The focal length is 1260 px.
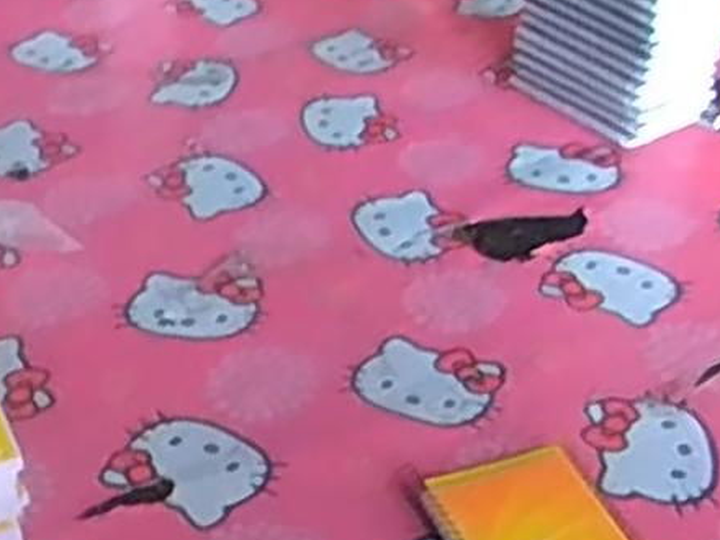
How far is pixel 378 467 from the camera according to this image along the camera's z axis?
2.268 ft

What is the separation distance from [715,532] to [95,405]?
0.349m

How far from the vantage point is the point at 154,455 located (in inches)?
27.23

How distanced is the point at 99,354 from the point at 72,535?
0.496ft

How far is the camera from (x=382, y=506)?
66.9 cm

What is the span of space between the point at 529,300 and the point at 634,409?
11.1 cm

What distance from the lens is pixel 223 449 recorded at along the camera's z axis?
69.7 cm

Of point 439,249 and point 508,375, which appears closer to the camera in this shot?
point 508,375

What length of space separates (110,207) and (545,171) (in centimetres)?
32.7

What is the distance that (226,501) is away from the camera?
0.666 m

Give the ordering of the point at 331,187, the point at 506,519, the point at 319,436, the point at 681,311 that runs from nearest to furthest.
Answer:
1. the point at 506,519
2. the point at 319,436
3. the point at 681,311
4. the point at 331,187

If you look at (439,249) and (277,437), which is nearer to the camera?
(277,437)

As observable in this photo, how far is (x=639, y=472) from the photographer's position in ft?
2.318

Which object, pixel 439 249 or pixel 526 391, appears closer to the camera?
pixel 526 391

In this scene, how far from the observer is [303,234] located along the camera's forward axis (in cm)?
87.8

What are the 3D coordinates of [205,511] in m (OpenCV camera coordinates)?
(-0.081, 0.127, 0.658)

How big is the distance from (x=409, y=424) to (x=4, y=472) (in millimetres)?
277

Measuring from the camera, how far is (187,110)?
1019 millimetres

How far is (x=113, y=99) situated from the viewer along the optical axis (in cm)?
102.8

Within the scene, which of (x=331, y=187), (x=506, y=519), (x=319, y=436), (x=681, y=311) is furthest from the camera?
(x=331, y=187)

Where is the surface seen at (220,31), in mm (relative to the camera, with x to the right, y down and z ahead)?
(-129, -219, 1153)

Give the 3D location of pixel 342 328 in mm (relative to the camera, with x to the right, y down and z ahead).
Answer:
(-11, 36, 792)

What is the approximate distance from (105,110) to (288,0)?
0.278m
